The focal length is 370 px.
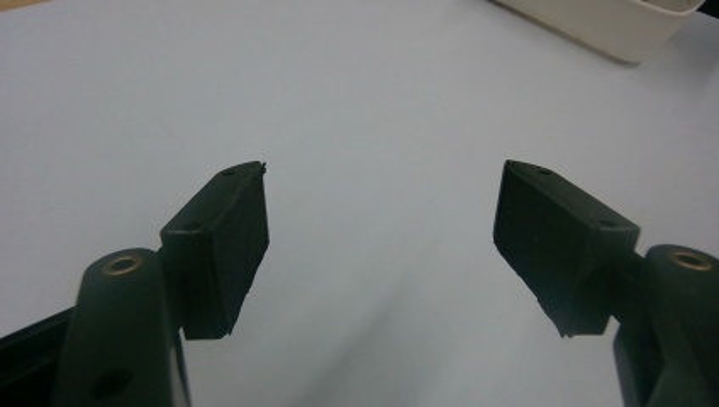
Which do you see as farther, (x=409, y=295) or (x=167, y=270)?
(x=409, y=295)

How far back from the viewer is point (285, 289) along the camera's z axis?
6.45 inches

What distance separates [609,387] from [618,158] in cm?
16.6

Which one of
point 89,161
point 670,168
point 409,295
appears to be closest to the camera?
point 409,295

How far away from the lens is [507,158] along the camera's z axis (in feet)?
0.784

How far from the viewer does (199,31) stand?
0.937 ft

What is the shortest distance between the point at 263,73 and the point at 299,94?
0.034m

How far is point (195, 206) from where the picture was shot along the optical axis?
0.081 m

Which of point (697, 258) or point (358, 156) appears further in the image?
point (358, 156)

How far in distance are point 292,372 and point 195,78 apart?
20.2cm

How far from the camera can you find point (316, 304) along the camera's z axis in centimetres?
16.1

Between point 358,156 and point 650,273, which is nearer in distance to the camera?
point 650,273

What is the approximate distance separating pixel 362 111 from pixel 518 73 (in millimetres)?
152

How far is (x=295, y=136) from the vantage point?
0.226 meters

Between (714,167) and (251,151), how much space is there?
32.3 centimetres

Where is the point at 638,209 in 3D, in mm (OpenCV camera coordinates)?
(174, 4, 226)

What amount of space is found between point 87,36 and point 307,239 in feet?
0.767

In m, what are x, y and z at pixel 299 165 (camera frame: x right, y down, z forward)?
(-0.033, -0.021, 0.211)

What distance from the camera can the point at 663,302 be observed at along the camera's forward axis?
6.0 cm

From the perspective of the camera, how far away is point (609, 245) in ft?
0.236

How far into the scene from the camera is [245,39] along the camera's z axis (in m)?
0.286

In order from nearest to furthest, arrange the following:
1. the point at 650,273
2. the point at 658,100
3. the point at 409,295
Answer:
1. the point at 650,273
2. the point at 409,295
3. the point at 658,100

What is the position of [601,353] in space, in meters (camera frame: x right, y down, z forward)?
(0.109, 0.067, 0.163)
